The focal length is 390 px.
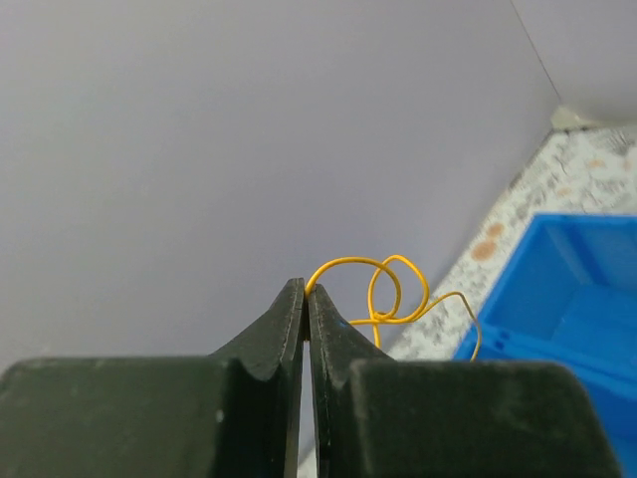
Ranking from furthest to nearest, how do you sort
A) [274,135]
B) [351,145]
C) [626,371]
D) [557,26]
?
1. [557,26]
2. [351,145]
3. [274,135]
4. [626,371]

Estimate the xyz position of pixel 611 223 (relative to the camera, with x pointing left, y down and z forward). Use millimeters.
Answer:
(-276, -17, 353)

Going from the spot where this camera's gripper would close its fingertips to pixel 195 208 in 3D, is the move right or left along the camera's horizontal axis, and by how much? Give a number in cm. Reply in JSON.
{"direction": "left", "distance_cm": 13.1}

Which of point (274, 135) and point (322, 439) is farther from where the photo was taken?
point (274, 135)

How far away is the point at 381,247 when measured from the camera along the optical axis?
1.859ft

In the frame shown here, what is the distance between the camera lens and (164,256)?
444 millimetres

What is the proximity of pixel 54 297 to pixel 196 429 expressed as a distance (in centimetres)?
45.8

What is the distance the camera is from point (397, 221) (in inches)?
22.47

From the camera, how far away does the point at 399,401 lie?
3.2 centimetres

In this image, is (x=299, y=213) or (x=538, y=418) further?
(x=299, y=213)

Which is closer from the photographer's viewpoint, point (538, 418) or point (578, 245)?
point (538, 418)

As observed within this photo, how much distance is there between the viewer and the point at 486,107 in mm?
609

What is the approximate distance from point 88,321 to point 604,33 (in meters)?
0.760

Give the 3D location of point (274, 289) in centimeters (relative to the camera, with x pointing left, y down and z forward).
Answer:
(4.7, 6.0, 50.7)

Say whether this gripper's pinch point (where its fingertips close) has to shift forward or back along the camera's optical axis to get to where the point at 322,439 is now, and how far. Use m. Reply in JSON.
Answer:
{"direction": "back", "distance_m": 0.089}

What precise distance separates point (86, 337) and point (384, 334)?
15.68 inches

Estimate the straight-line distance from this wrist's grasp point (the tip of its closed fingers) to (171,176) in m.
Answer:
0.336

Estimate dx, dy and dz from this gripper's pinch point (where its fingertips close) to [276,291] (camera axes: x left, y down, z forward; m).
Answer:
(0.043, 0.045, 0.359)

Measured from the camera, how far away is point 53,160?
38.7 centimetres

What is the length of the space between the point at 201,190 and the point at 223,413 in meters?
0.442

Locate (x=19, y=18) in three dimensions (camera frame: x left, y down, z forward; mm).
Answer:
(272, -209, 361)

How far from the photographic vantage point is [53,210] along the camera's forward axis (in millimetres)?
393

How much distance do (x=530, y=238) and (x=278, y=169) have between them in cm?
29.5

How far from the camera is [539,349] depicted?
322 millimetres

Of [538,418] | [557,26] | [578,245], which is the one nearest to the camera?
[538,418]

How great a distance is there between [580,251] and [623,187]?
0.565 feet

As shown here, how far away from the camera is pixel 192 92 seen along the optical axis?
1.411 feet
